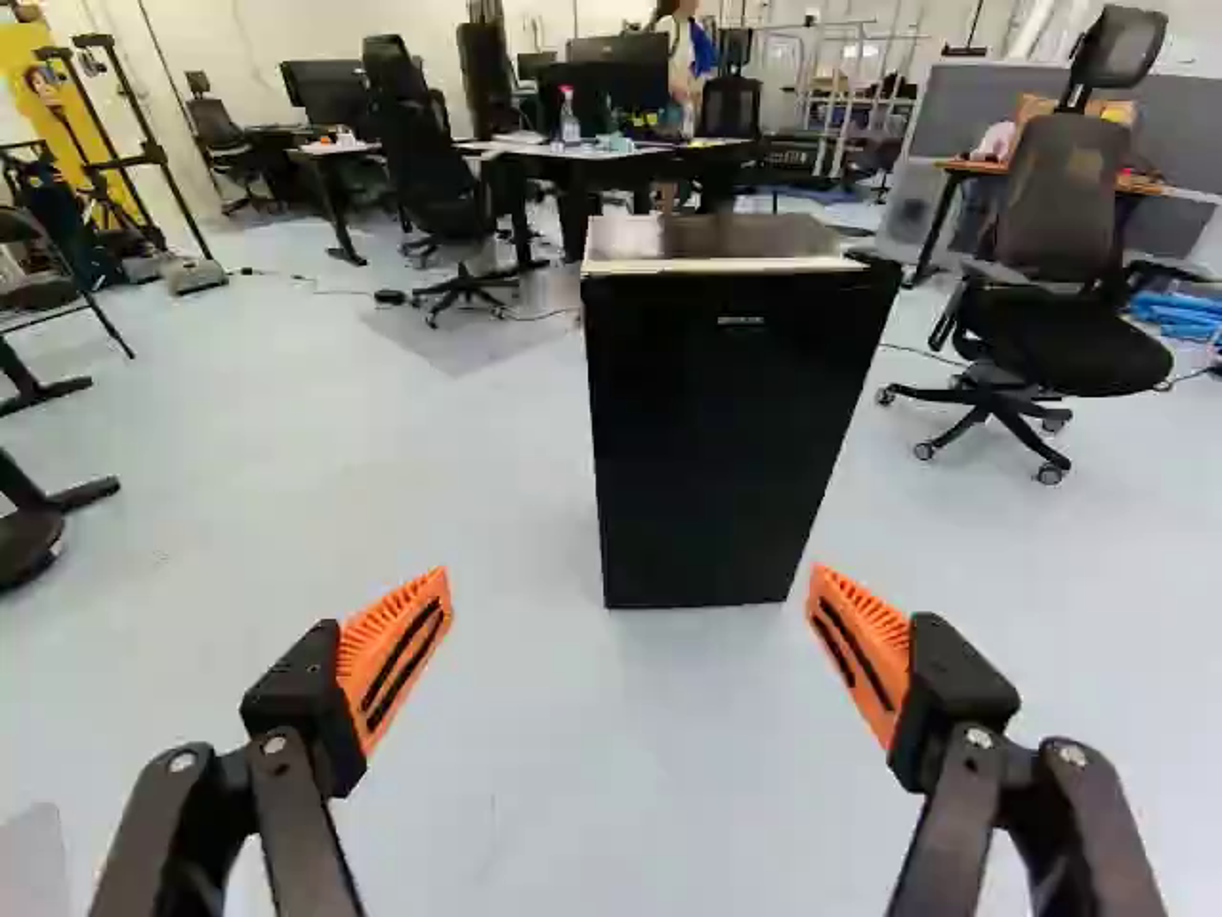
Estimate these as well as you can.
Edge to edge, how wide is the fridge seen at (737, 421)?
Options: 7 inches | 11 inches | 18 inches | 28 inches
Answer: 18 inches
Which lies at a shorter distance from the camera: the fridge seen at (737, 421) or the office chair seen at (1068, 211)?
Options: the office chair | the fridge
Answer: the fridge
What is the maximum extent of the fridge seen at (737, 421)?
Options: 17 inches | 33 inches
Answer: 33 inches
